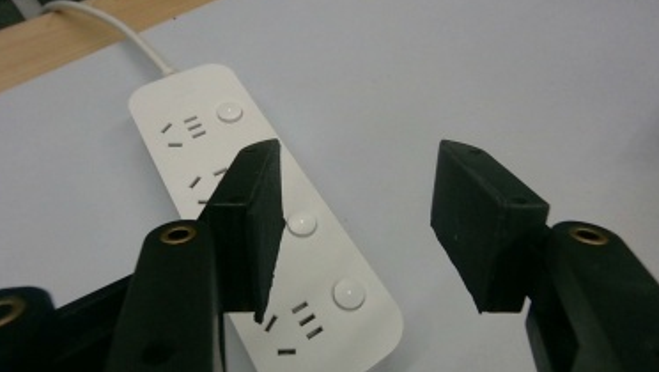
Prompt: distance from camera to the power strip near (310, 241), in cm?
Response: 19.0cm

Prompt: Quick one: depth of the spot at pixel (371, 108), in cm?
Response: 28.5cm

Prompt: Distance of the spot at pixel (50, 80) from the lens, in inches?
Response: 10.9in

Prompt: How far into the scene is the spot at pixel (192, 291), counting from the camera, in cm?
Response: 6.2cm

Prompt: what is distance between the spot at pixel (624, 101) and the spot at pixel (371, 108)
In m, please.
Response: 0.209m

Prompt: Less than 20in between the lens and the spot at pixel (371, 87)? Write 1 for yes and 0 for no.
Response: 1

